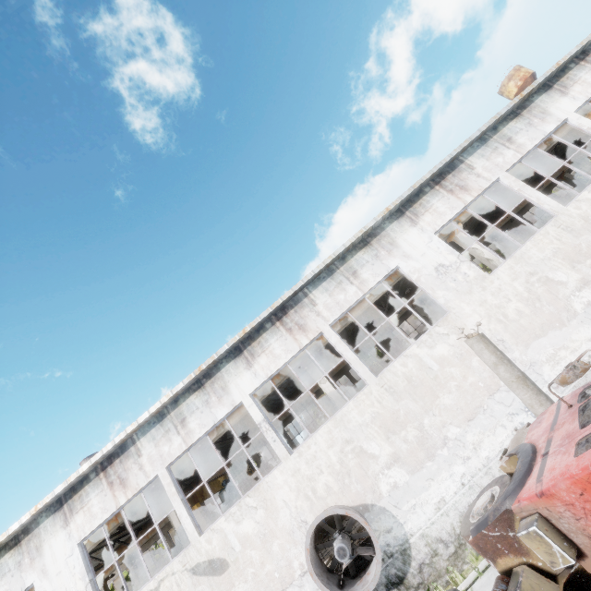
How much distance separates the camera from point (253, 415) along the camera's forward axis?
11125 mm

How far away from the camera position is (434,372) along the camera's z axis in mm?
10359

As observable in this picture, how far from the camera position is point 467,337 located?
6219 mm

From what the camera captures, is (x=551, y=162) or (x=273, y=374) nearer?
(x=273, y=374)

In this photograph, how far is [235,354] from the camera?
39.7 ft

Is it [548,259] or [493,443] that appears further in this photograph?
[548,259]

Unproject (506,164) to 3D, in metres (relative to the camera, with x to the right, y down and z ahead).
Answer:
(8.88, -5.50, 12.44)

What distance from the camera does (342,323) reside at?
14547mm

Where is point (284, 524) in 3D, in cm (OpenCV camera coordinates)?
(-35, 757, 975)

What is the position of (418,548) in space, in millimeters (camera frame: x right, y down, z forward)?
(3693, 7593, 8852)

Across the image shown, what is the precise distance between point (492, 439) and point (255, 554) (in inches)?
335

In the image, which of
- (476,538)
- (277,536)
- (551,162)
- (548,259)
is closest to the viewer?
(476,538)

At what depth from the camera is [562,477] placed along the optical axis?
134 inches

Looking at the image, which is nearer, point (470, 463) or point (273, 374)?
point (470, 463)

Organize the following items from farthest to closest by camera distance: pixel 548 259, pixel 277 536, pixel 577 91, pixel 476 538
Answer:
pixel 577 91, pixel 548 259, pixel 277 536, pixel 476 538

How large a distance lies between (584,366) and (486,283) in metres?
7.69

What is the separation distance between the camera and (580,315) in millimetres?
10031

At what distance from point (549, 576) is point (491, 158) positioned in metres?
14.0

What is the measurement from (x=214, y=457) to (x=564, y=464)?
28782 millimetres

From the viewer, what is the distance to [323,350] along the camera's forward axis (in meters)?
24.7

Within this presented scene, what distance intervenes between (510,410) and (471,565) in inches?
180

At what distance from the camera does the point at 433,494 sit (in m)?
9.22

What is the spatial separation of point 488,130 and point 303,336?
12.3 m
